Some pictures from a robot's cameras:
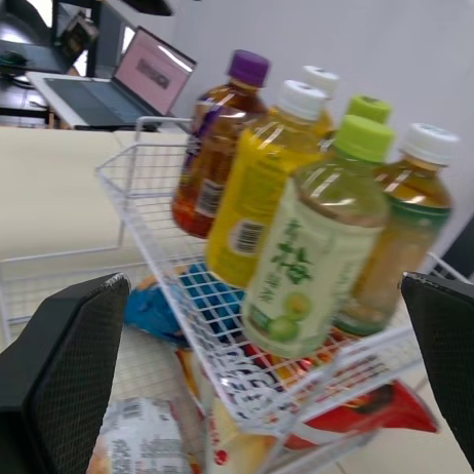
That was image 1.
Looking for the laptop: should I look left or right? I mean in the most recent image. left
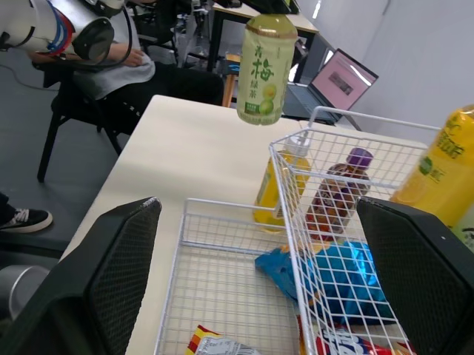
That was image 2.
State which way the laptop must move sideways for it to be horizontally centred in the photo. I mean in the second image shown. left
